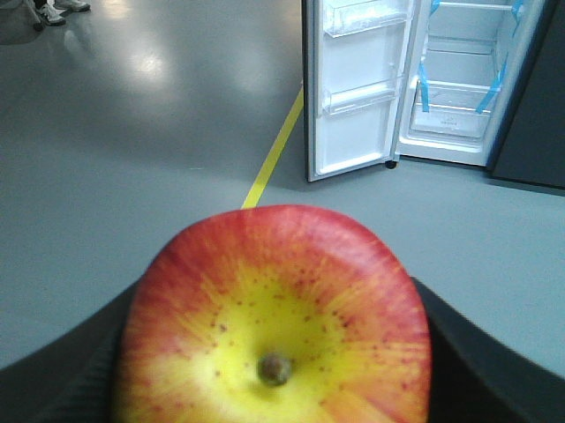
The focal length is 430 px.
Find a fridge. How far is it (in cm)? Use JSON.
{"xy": [417, 78], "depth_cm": 165.0}
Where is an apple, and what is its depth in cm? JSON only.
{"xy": [275, 313], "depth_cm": 8.8}
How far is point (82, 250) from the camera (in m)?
1.647
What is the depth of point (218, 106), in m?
2.279
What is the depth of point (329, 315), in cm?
8.7
